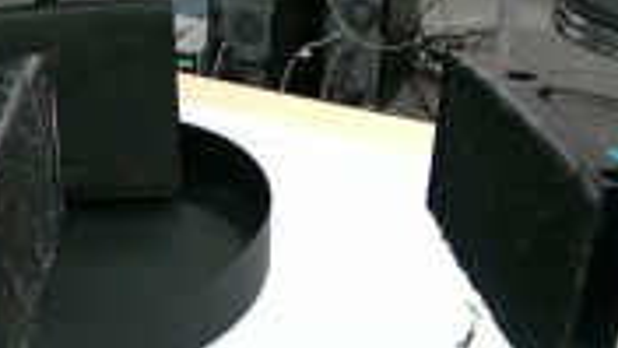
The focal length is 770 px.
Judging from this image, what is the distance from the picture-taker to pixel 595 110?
1.937 meters

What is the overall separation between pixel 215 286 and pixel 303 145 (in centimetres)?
16.0

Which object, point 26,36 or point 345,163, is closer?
point 26,36

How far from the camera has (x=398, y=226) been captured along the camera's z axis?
362 mm

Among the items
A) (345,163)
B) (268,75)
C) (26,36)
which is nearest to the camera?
(26,36)

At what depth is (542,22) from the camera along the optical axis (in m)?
2.315

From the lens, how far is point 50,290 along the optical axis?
30.9cm

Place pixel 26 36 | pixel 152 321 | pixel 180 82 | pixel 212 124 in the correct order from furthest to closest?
1. pixel 180 82
2. pixel 212 124
3. pixel 26 36
4. pixel 152 321

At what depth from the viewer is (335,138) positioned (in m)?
0.437

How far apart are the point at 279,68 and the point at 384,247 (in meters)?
1.404

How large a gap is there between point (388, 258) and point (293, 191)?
6.6cm

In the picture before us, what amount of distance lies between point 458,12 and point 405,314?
7.319 feet

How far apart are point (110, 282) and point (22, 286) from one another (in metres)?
0.233

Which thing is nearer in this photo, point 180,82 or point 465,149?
point 465,149

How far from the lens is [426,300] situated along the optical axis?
31.8 centimetres

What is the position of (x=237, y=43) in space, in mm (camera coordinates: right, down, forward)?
(-165, -290, 1698)

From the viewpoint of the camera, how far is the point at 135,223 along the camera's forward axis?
35.2cm

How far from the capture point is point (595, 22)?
99.1 cm

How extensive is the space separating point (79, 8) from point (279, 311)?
0.543 ft

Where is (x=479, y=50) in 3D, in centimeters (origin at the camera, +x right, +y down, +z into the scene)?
(43.2, -32.2, 207.7)

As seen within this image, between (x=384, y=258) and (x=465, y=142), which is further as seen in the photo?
(x=384, y=258)

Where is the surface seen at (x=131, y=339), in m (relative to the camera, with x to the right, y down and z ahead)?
(-0.062, 0.058, 0.263)

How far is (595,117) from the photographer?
1.899 metres
